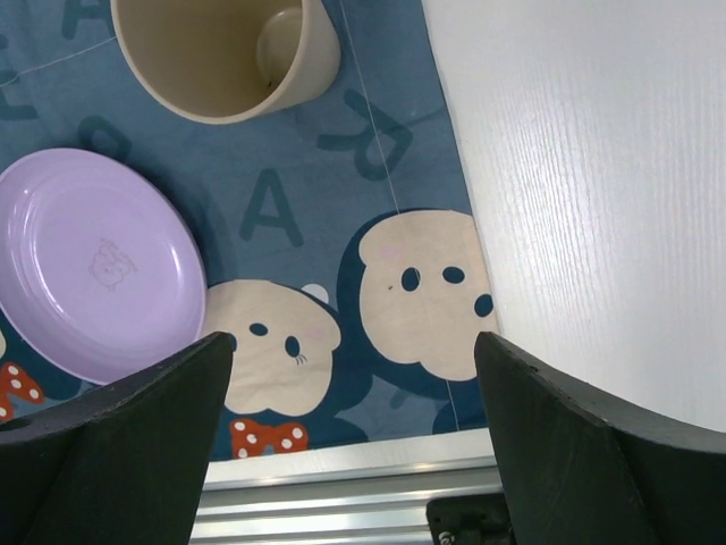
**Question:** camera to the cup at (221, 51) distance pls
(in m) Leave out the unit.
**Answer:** 0.256

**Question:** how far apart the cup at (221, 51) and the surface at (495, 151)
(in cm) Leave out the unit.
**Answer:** 18.2

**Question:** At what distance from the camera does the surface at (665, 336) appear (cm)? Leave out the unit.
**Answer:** 32.0

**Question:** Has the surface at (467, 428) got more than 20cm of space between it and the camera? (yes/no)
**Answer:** Yes

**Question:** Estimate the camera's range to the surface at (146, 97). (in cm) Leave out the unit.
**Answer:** 32.5

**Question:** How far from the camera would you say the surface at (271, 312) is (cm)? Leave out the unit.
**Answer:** 36.6

